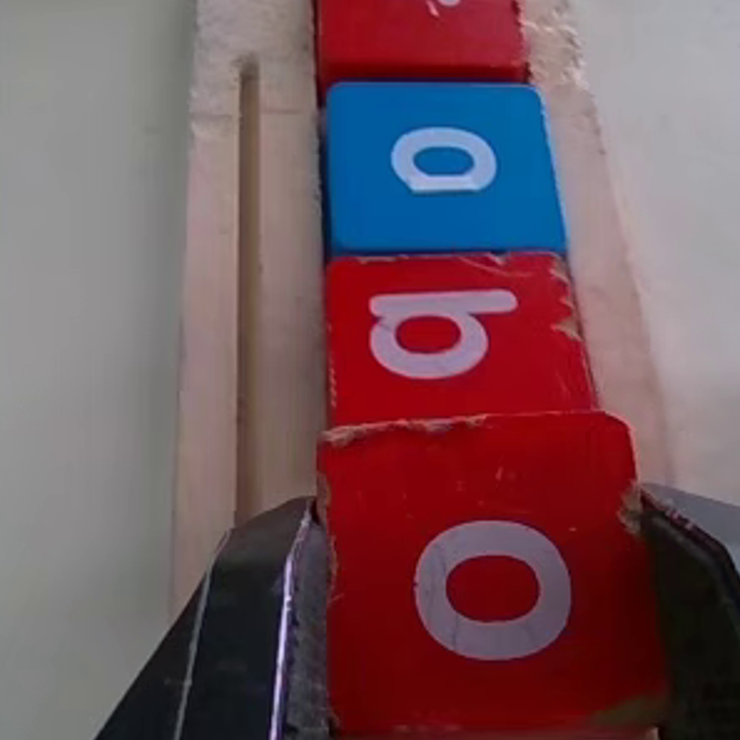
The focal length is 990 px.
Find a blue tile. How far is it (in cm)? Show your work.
Location: (434, 165)
Edge pixels: (325, 169), (551, 167)
Size in pixels = √((551 - 325)² + (169 - 167)²) = 226 px
Real size ≈ 3.1 cm
Depth = focal length × real size / size in pixels = 990 × 3.1 / 226 = 13.6 cm
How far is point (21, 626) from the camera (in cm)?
11.0
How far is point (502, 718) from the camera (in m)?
0.09
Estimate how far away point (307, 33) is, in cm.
15.3
